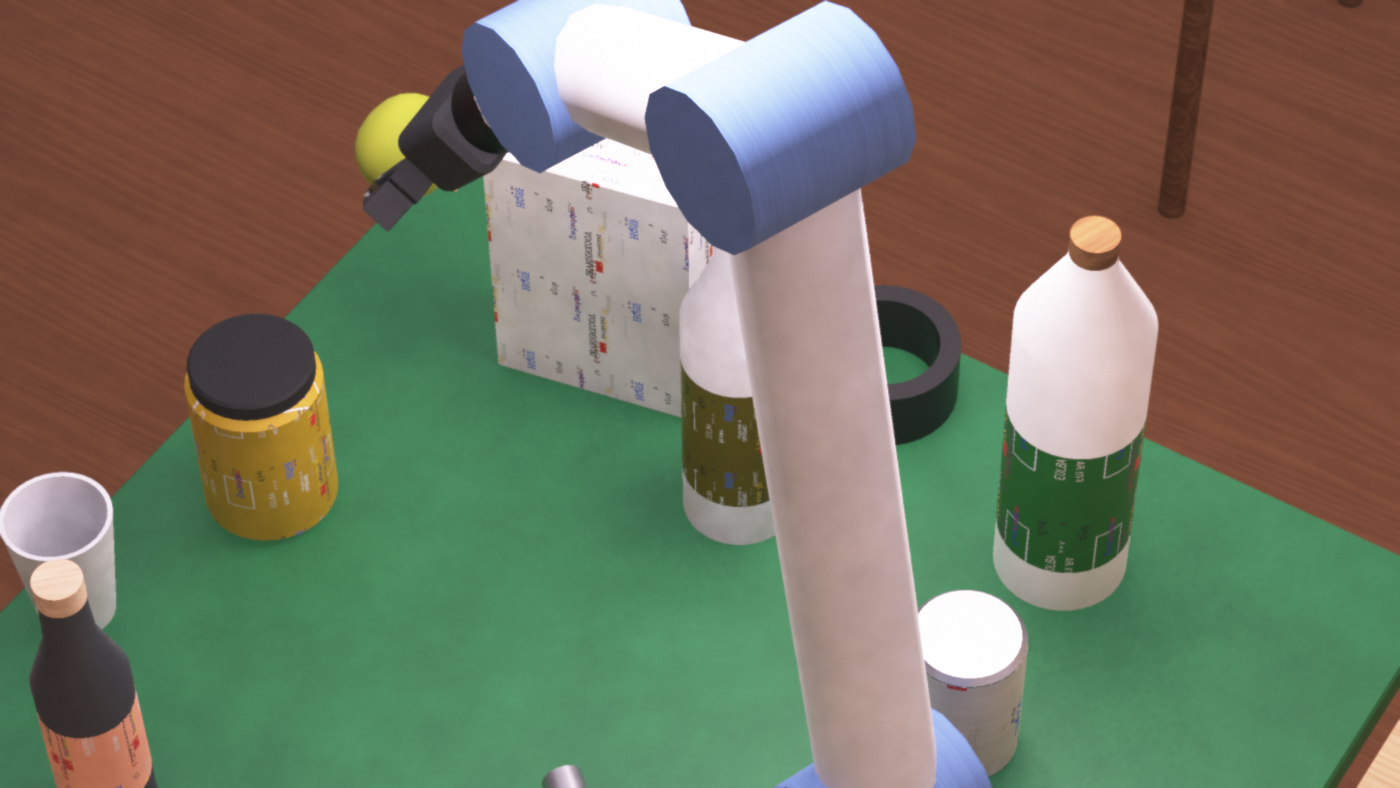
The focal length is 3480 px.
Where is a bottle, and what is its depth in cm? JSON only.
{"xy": [1074, 425], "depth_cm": 213.2}
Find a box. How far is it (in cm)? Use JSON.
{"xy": [592, 273], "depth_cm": 230.6}
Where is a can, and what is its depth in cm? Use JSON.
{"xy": [976, 669], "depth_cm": 210.7}
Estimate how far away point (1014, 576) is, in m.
2.27
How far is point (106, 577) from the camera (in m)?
2.23
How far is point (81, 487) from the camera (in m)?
2.23
